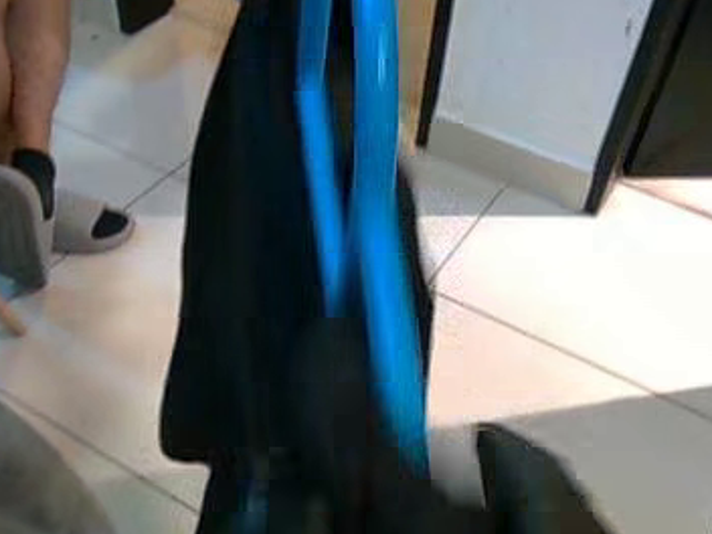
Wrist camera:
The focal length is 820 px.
Measured in 3D, the distance from the spot at pixel 522,150 to the spot at pixel 387,122 is 134 cm.
The distance from the camera to the spot at pixel 130,476 is 99 cm.
From the camera's viewpoint, the farther of the spot at pixel 595,203 and the spot at pixel 710,528 is the spot at pixel 595,203.
Between the spot at pixel 488,245 and the spot at pixel 387,122, the lens is nearest to the spot at pixel 387,122.
Looking through the camera, the spot at pixel 522,150 is about 141 cm away.
Measured point to point, the spot at pixel 488,245 and the spot at pixel 583,189 are 20 cm apart.
The camera sees the spot at pixel 583,189 at a depth of 139 cm.
Between the spot at pixel 710,528 and the spot at pixel 130,476, the distance is 72 cm.
